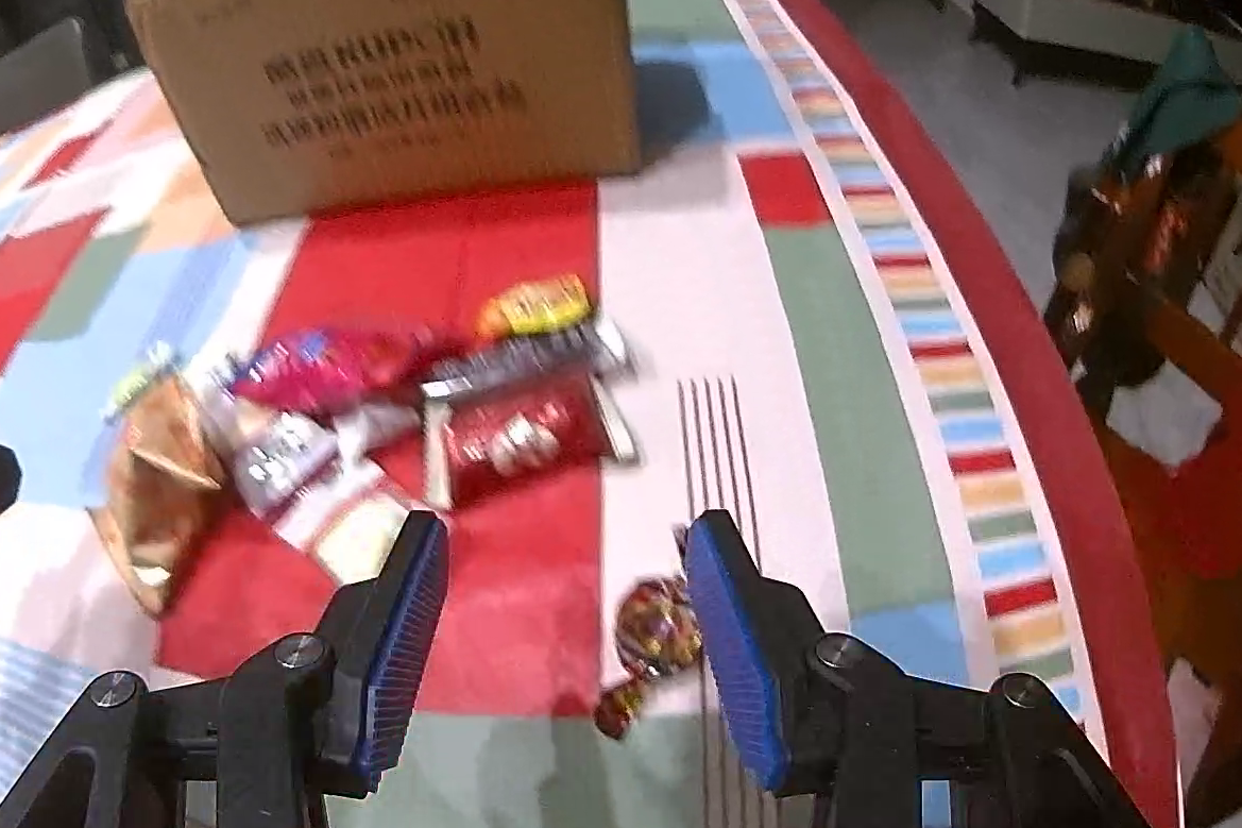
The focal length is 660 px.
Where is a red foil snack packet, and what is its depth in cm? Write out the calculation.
Pixel: (560, 421)
Endpoints: (425, 460), (618, 412)
Apparent size = √((618 - 425)² + (460 - 412)²) = 199 px
Physical size ≈ 6.5 cm
Distance from the camera = focal length · physical size / apparent size = 660 · 6.5 / 199 = 21.6 cm
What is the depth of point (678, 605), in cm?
16.2
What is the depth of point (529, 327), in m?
0.23
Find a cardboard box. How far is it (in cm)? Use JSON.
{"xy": [419, 32], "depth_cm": 25.1}
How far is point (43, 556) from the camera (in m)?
0.21
